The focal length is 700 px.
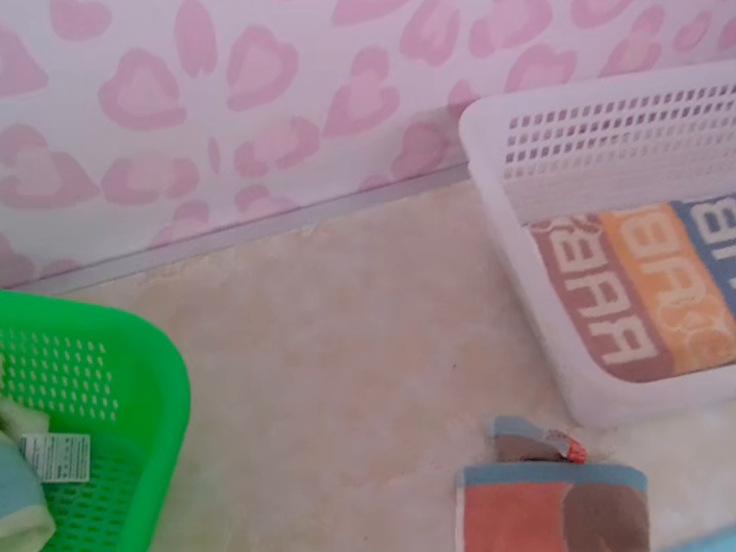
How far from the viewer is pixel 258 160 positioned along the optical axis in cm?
59.4

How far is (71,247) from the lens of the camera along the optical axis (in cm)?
57.7

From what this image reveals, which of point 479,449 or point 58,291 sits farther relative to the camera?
point 58,291

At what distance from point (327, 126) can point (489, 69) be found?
15.3cm

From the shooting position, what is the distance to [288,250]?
0.591 m

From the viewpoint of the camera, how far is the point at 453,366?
1.728 ft

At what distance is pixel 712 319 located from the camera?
51.6 centimetres

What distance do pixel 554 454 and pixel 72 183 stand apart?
1.317 ft

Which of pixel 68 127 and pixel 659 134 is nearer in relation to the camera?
pixel 68 127

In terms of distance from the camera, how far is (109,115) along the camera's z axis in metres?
0.516

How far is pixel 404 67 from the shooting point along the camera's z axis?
59.1 cm

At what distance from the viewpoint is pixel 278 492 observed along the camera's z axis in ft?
1.503

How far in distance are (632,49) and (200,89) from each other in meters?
0.410

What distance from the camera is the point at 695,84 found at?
0.588m

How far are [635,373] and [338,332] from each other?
0.711 ft

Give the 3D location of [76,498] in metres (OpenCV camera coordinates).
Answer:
(-0.189, 0.136, 0.445)

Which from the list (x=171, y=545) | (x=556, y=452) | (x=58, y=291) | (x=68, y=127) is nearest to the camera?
(x=171, y=545)

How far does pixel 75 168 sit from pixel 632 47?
0.507 meters

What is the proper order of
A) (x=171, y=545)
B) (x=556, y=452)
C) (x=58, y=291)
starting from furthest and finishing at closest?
(x=58, y=291) → (x=556, y=452) → (x=171, y=545)

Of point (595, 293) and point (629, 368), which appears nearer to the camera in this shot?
point (629, 368)

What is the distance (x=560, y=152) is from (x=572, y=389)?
0.206m

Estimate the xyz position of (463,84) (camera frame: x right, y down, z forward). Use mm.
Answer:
(83, -154, 627)

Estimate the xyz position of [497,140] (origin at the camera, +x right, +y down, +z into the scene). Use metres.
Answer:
(0.101, -0.098, 0.562)
